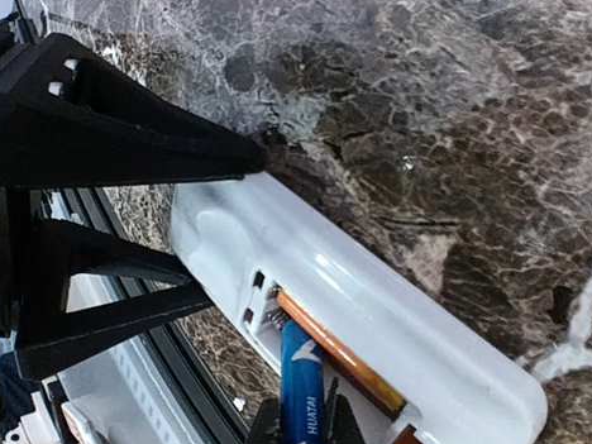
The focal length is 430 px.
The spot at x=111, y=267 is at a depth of 6.1 inches.
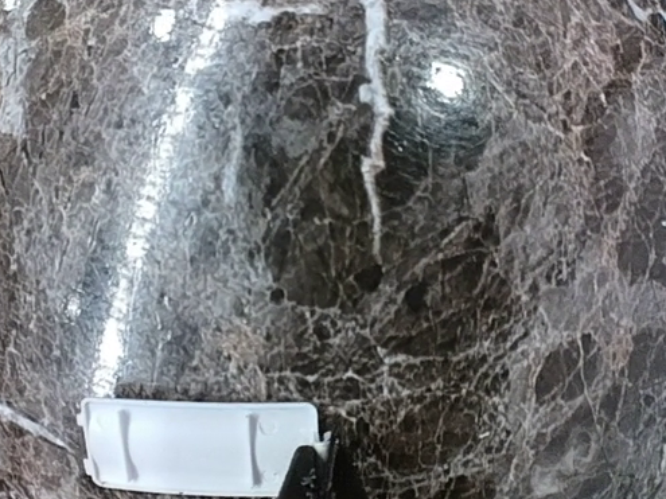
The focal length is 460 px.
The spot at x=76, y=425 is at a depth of 4.0 inches.
